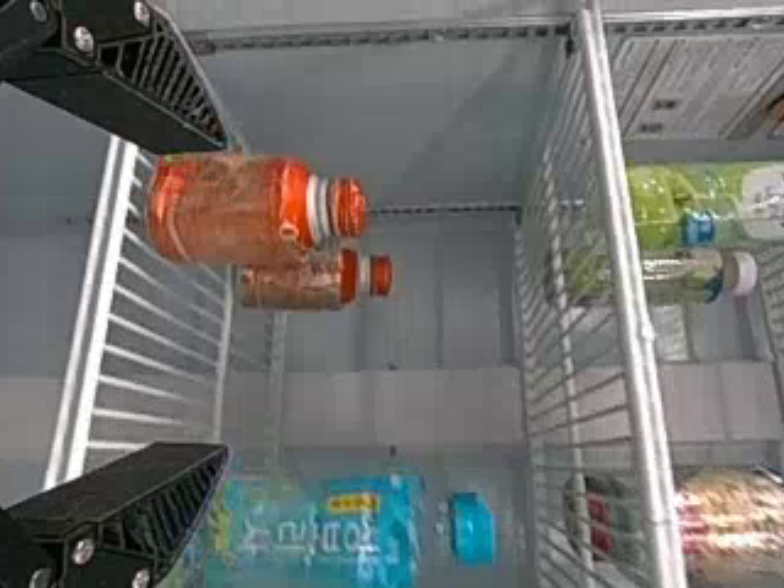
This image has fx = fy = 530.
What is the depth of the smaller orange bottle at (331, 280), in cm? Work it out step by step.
True span ~ 12.5 cm
Edges: (241, 280), (390, 280)
Span in pixels = 390 - 241 = 149 px
Depth = focal length * true span / span in pixels = 530 * 12.5 / 149 = 44.5 cm
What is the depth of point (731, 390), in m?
0.58
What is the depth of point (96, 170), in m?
0.56
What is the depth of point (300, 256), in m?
0.34
